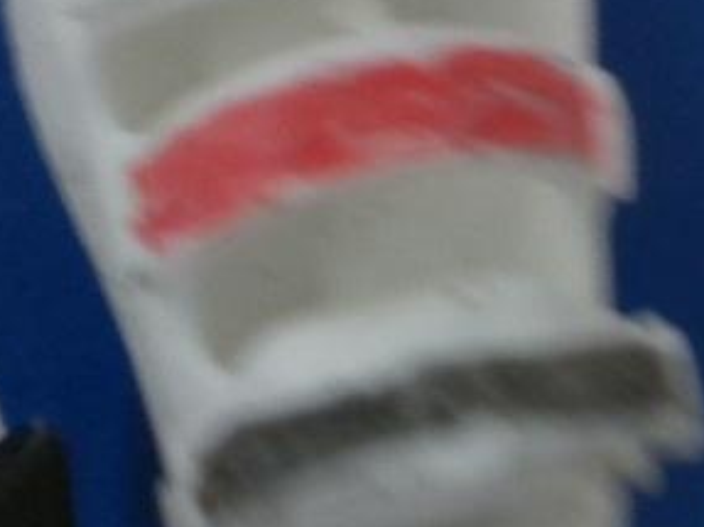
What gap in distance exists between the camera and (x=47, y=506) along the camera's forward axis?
11.1 cm

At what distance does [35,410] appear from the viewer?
139 mm

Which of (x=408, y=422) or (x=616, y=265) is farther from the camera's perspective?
(x=616, y=265)

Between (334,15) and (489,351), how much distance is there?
0.117ft

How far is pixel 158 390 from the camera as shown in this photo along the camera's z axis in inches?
4.40

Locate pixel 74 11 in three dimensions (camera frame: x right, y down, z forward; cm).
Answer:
(-2.6, -2.4, 10.5)

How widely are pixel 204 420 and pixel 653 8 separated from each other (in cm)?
8.0

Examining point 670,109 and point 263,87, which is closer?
point 263,87

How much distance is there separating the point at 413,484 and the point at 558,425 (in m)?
0.015

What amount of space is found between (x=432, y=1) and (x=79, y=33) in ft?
0.115

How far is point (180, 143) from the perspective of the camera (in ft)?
0.340

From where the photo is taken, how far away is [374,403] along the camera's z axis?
105 mm

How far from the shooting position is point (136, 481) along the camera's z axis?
14.4 cm

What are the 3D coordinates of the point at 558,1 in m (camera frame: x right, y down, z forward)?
(0.022, -0.028, 0.120)

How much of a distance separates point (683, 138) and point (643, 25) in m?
0.016

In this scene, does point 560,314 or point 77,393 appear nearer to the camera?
point 560,314

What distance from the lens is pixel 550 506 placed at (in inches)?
4.67

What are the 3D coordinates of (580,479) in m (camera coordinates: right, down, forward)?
(0.023, 0.022, 0.113)

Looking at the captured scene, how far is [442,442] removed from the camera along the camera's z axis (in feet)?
0.349

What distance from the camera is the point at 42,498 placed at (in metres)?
0.110

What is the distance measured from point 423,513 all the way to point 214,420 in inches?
0.88
